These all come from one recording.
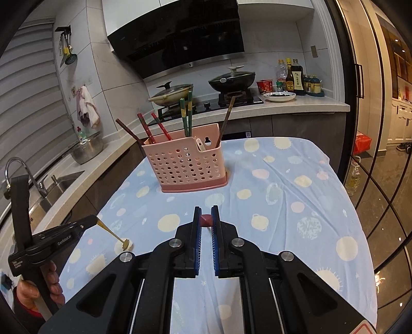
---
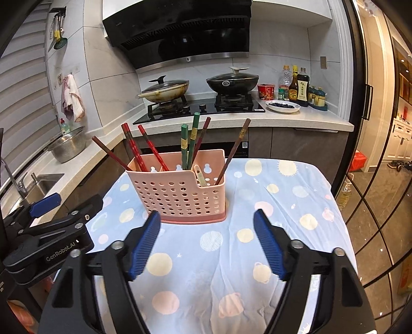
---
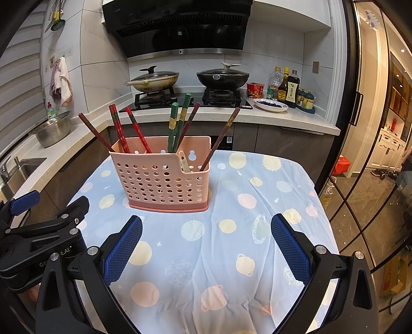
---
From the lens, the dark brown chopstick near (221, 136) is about 29 cm away.
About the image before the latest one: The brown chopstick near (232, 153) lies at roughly 29 cm from the camera.
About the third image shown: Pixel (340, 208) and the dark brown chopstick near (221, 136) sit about 101 cm from each other.
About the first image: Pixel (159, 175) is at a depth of 41 cm.
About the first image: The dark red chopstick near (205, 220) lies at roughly 12 cm from the camera.
